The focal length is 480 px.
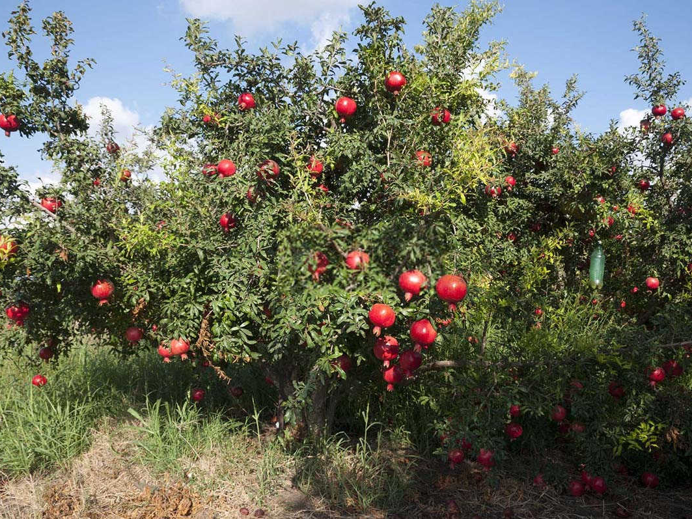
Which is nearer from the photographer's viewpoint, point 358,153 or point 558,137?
point 358,153

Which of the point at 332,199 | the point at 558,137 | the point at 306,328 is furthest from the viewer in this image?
the point at 558,137

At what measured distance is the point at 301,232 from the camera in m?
2.51

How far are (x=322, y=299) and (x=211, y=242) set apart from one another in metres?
1.01

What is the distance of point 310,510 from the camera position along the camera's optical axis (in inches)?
135

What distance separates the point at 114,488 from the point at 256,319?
1875 mm

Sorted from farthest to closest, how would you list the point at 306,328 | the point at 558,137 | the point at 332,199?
the point at 558,137 → the point at 332,199 → the point at 306,328

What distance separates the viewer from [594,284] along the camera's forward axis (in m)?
4.55

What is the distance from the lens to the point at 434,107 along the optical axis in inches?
139

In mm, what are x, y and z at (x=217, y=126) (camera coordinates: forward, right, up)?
(3826, -1025, 1058)

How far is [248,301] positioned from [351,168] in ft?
3.72

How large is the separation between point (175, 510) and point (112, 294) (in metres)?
1.59

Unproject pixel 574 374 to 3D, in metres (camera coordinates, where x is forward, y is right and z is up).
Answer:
(3.72, 1.81, -0.91)

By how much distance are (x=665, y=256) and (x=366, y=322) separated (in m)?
3.75

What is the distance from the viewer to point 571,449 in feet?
13.9

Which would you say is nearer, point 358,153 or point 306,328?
point 306,328

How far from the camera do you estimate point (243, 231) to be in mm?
3287

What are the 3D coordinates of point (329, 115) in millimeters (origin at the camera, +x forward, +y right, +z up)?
(3586, -126, 1083)

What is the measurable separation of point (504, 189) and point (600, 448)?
250 centimetres

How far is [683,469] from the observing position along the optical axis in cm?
365

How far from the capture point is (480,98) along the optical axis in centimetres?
390

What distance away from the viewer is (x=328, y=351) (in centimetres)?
307
